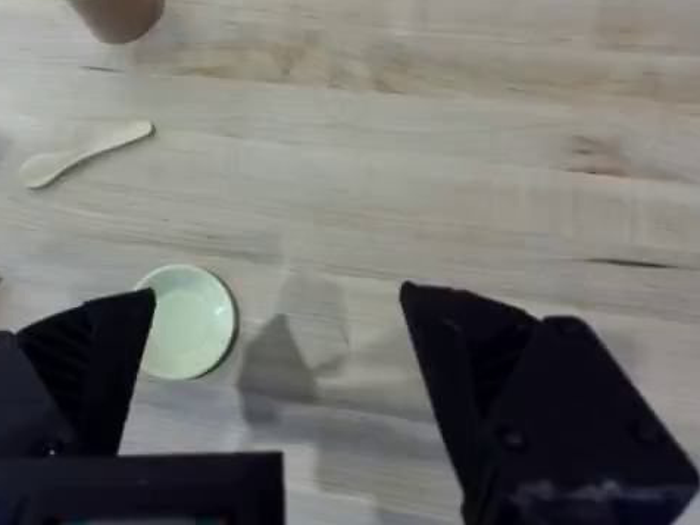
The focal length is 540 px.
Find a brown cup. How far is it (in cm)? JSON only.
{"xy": [121, 16], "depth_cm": 40.1}
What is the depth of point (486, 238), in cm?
36.3
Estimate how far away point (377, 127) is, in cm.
38.8
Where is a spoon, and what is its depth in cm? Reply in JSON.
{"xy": [46, 166], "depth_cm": 41.4}
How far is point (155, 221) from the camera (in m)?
0.398
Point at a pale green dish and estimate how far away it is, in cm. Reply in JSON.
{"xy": [193, 333], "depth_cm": 37.4}
